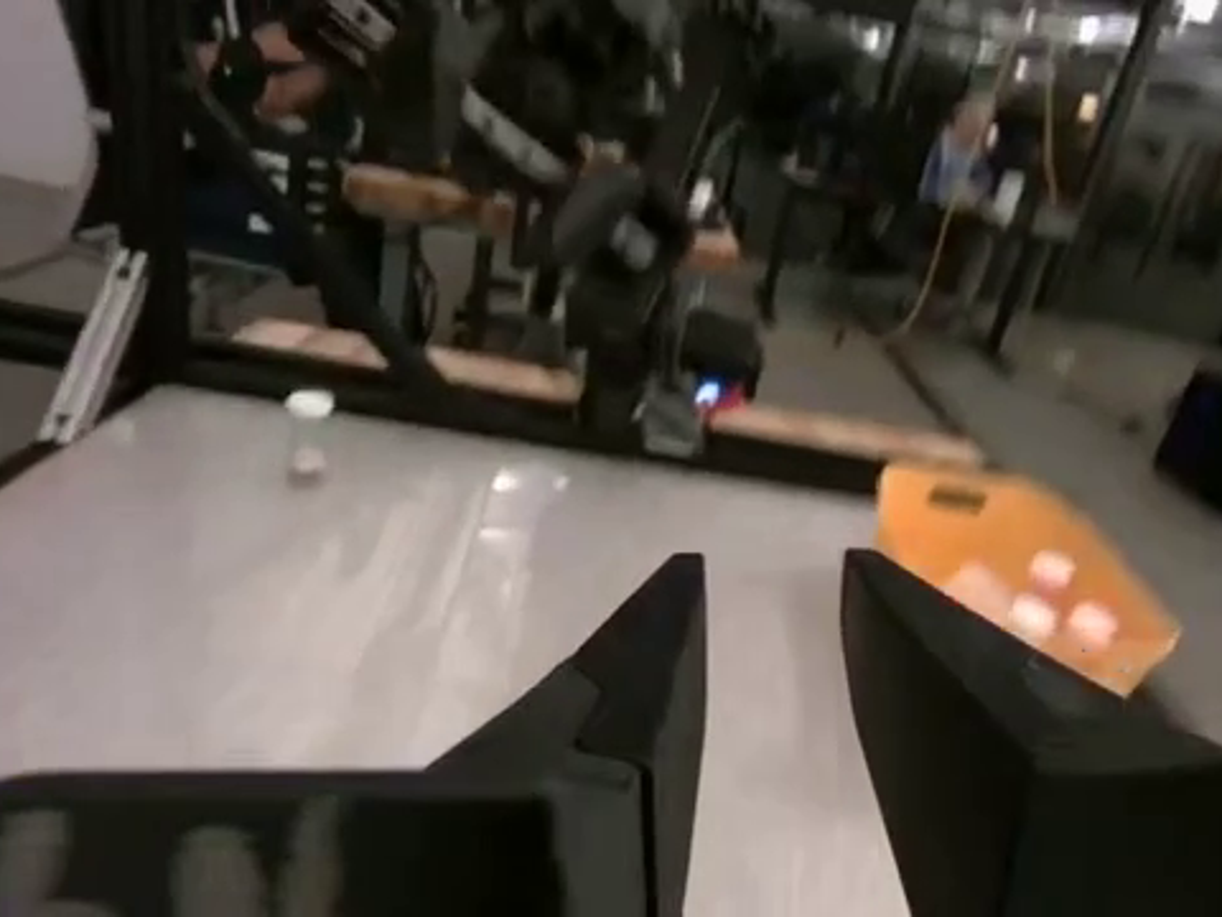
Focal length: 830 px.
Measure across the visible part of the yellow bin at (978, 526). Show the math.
Actual span ≈ 22.0 cm
Opposite edges: (885, 476), (1171, 647)
Span in pixels = √((1171 − 885)² + (647 − 476)²) = 333 px
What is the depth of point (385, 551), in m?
0.522
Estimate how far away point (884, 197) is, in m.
3.896
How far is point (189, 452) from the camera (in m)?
0.579
